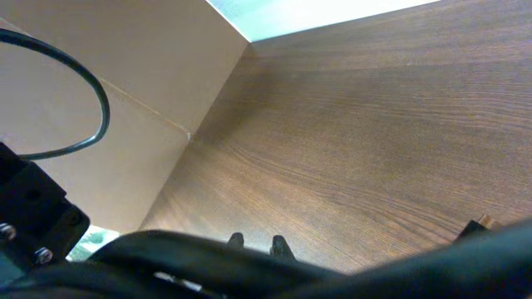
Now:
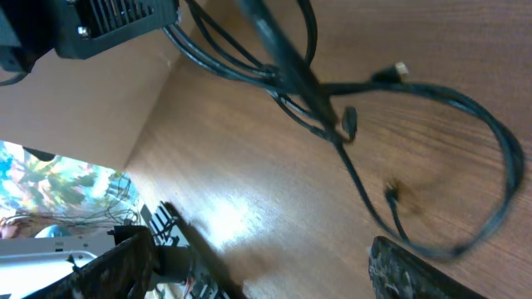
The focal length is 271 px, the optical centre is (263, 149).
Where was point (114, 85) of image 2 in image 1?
[136, 153]
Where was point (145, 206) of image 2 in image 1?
hidden
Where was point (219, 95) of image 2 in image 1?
[234, 169]
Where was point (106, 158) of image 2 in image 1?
[121, 222]
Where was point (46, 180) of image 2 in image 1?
hidden
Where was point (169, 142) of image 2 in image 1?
[183, 211]
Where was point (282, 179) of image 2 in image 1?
hidden
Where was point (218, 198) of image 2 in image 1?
hidden
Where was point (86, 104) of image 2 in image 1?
[109, 171]
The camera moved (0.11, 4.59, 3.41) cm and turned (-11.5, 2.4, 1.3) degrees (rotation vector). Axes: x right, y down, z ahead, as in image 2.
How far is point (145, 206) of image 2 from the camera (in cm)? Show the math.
In image 1: hidden, so can't triangulate
Depth by eye ≈ 73.8 cm
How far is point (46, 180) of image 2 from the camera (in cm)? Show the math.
In image 1: hidden, so can't triangulate
Depth by eye ≈ 212.7 cm
